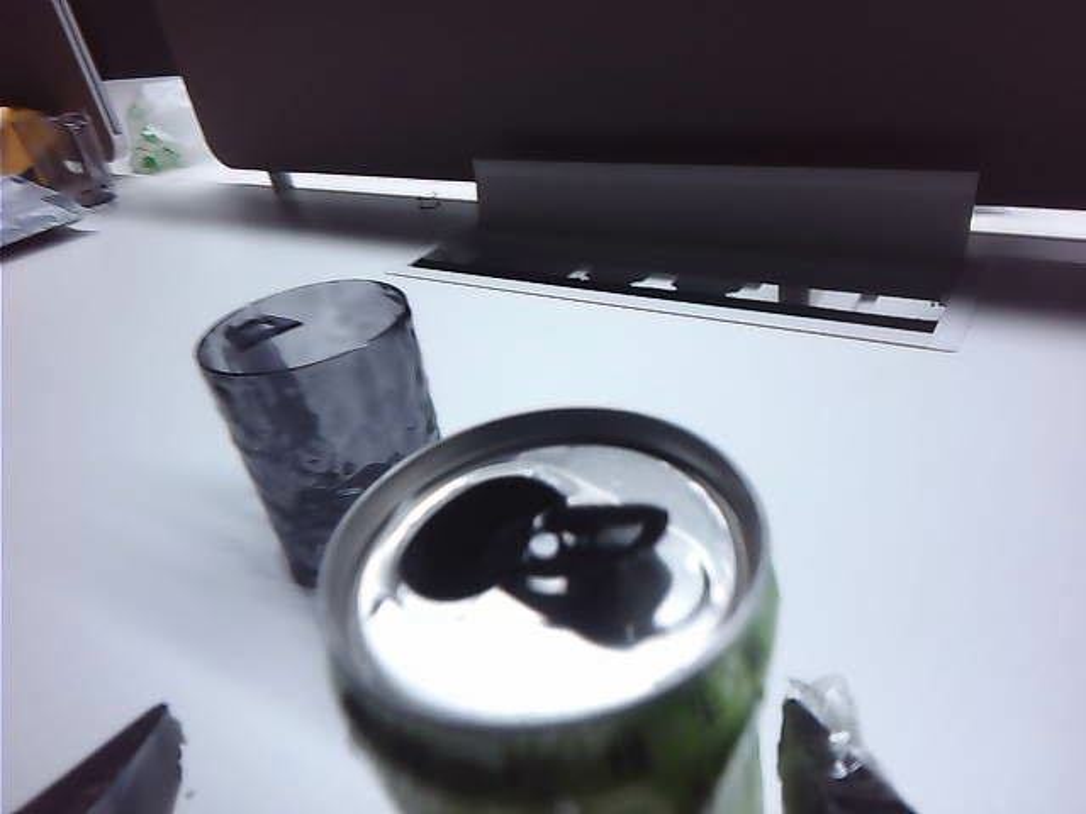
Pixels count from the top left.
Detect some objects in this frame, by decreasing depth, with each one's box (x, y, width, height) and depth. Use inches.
clear plastic wrapper: [127, 80, 80, 95]; 39.7 in
black monitor: [0, 0, 122, 159]; 38.0 in
gray glass cup: [15, 112, 100, 95]; 35.4 in
black monitor: [158, 0, 928, 209]; 26.0 in
gray glass cup: [195, 280, 244, 307]; 10.0 in

